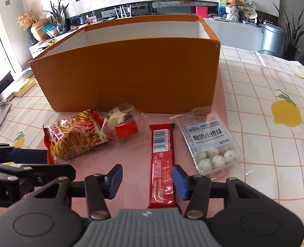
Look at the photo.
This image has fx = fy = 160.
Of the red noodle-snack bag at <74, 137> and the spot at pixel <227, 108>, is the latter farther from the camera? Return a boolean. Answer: True
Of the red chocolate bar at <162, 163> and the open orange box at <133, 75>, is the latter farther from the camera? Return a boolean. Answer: True
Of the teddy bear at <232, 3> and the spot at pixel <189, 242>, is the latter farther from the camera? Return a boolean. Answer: False
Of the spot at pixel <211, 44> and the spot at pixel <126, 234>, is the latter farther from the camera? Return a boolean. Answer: False
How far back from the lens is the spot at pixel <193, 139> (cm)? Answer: 19 cm.
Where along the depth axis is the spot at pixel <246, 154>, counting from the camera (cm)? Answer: 18 cm.
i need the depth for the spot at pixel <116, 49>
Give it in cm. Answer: 18 cm.
